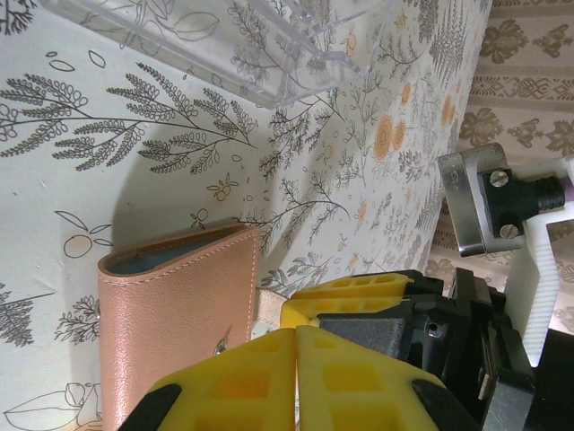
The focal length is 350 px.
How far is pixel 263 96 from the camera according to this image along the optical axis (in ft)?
0.529

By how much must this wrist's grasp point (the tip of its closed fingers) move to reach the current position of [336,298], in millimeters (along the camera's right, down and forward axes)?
(22, 7, 82)

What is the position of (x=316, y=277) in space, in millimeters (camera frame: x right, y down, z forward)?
(20, 47, 266)

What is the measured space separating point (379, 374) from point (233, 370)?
0.029 meters

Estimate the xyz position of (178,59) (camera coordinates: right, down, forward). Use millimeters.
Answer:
(-40, -56, 124)

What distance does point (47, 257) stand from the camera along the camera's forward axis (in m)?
0.106

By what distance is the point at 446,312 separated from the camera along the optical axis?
0.434 ft

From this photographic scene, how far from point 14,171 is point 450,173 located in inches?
5.37

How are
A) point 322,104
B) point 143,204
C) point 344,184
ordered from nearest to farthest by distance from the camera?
point 143,204 → point 322,104 → point 344,184

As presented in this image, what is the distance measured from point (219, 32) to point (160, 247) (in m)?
0.086

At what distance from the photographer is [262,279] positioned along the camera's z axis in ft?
0.677

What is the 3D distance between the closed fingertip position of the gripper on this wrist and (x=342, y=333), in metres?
0.053

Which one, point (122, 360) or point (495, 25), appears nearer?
point (122, 360)

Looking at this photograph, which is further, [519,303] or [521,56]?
[521,56]

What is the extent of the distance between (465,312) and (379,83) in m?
0.198

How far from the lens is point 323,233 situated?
25.7 cm

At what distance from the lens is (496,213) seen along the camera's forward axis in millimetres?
120

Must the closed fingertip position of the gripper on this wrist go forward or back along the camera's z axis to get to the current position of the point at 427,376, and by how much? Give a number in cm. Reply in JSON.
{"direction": "back", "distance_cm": 2.9}

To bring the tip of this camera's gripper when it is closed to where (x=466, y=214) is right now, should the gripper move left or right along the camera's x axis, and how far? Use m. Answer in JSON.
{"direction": "right", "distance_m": 0.062}

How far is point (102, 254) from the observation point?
0.120m

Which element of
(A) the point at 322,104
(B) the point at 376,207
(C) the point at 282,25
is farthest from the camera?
(B) the point at 376,207

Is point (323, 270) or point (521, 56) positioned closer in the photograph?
point (323, 270)

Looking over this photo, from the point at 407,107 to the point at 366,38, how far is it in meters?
0.121

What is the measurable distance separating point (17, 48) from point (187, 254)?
7.6cm

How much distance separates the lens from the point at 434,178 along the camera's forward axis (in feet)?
1.681

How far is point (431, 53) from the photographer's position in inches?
14.06

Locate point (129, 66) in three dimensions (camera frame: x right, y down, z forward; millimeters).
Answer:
(-52, -48, 111)
